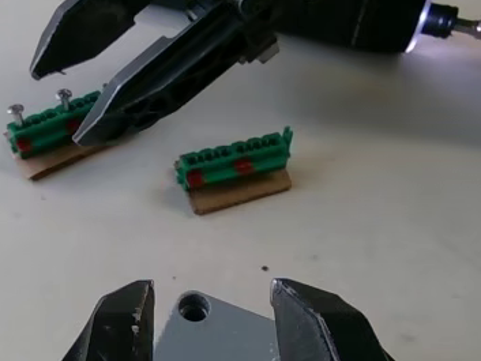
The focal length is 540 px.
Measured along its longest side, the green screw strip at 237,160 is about 5 cm.
